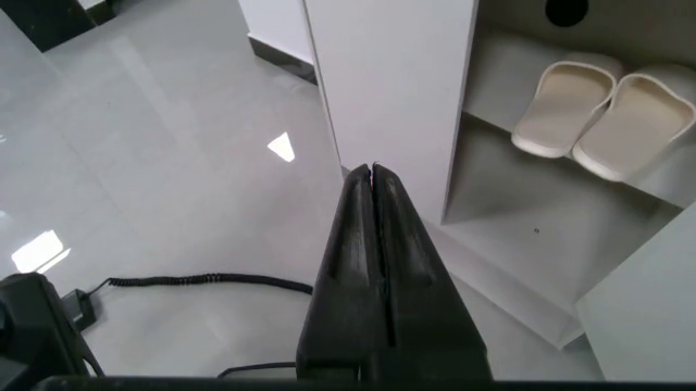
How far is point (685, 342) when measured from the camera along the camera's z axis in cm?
35.0

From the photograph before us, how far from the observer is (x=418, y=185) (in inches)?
26.83
